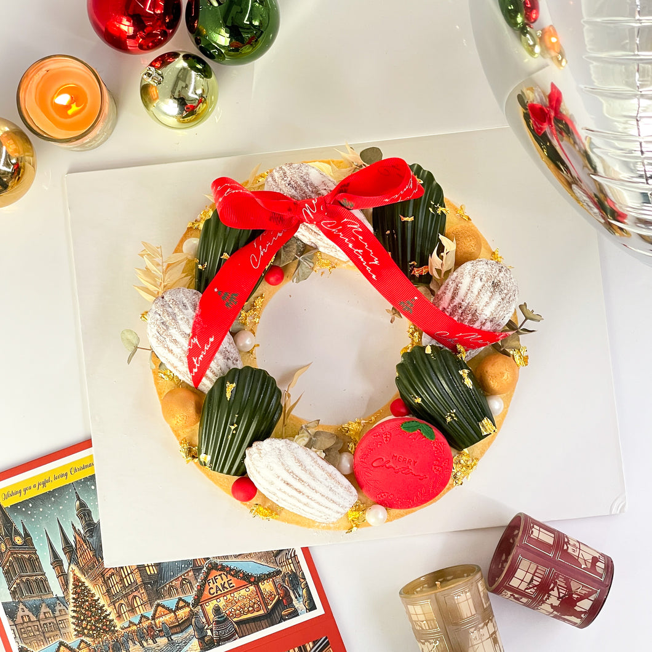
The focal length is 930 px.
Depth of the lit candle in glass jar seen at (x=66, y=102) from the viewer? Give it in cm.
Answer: About 59.8 centimetres from the camera.
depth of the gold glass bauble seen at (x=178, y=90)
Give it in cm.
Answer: It's 59.2 centimetres away.
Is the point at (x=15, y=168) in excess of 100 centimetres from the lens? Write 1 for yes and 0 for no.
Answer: 0
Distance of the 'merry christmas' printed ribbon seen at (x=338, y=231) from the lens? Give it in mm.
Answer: Roughly 549 millimetres.
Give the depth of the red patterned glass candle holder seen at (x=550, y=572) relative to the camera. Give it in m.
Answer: Looks like 0.571 metres.
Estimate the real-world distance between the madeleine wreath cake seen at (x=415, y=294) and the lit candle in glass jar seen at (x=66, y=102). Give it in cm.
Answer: About 25.7 centimetres, straight-line.
